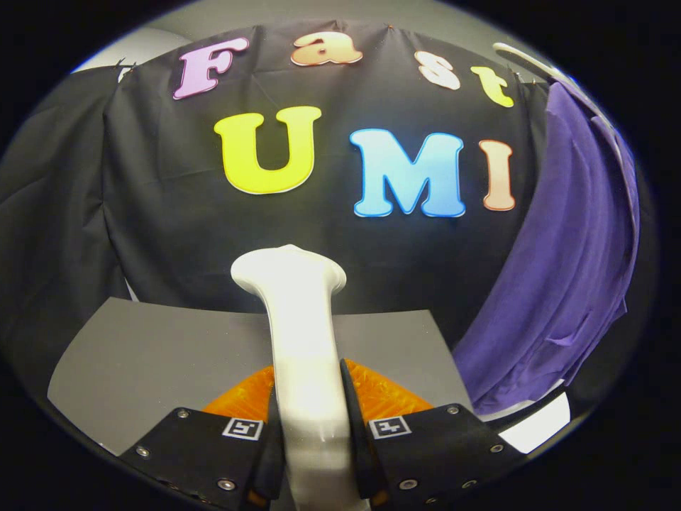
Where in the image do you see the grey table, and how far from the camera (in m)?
[152, 355], 0.182 m

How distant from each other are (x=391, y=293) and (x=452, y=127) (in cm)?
68.3

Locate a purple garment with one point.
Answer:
[564,284]

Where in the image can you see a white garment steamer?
(299, 333)

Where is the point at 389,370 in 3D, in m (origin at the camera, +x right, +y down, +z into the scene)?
(0.051, 0.127, 0.199)

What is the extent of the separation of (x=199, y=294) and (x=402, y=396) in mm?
827

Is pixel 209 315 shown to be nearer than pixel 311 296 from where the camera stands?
No

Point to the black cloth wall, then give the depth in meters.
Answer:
(174, 213), 0.583 meters

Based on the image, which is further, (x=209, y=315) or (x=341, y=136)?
(x=341, y=136)

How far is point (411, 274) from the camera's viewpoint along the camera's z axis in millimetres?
759

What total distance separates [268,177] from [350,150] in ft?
0.839

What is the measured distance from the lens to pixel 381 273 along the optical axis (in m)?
0.760

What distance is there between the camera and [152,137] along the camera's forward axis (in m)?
0.456

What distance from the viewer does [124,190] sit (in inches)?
19.03

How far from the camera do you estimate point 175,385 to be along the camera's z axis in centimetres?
15.4

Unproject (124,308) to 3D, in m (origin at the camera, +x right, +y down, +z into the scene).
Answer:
(-0.351, 0.097, 0.248)

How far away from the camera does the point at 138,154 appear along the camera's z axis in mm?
458

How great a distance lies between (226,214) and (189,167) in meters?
0.214

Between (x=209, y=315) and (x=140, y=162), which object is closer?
(x=209, y=315)

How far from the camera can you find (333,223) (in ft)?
2.290

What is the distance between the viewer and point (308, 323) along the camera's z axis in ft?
0.431

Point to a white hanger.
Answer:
[525, 58]
